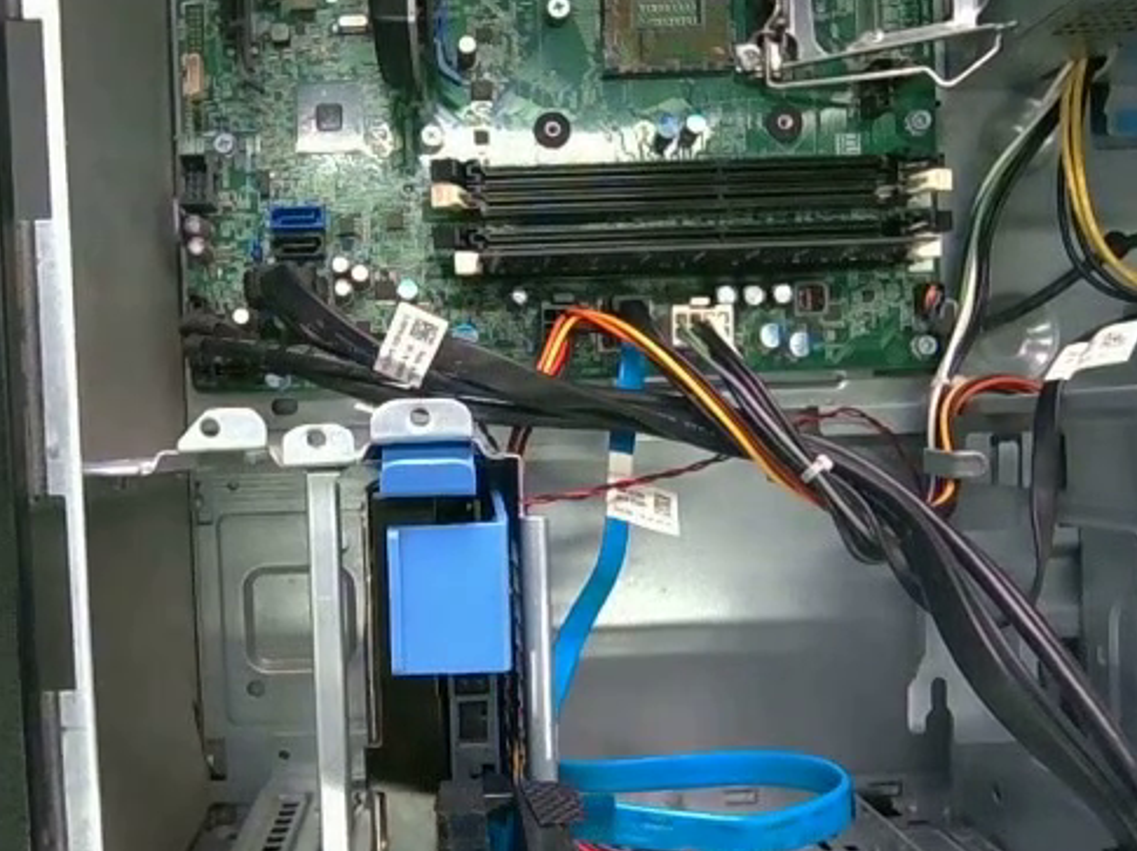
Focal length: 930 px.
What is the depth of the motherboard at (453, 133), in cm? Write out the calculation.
True size: about 24.6 cm
Edges: (179, 133), (936, 133)
Size in the image = 936 - 179 = 757 px
Depth = focal length * true size / size in the image = 930 * 24.6 / 757 = 30.2 cm
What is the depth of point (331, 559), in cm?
16.5
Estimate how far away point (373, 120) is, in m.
0.30
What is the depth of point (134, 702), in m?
0.24
